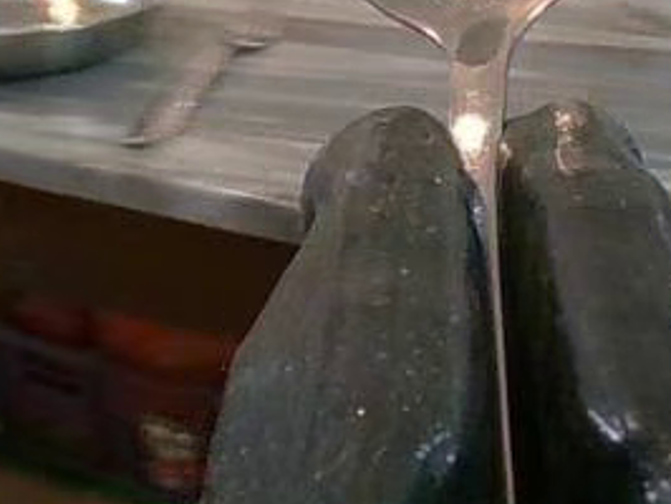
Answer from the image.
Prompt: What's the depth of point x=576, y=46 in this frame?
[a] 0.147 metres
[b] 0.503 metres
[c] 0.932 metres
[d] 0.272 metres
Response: [b] 0.503 metres

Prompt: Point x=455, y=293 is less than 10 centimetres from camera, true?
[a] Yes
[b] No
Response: [a] Yes

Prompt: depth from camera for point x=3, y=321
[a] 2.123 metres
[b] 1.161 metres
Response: [b] 1.161 metres

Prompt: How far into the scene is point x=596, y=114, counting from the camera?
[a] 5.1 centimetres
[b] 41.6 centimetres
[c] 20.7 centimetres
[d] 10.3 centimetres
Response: [d] 10.3 centimetres

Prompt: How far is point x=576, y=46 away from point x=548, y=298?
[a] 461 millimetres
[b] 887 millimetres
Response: [a] 461 millimetres

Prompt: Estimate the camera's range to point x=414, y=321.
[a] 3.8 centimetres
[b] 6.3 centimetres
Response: [b] 6.3 centimetres

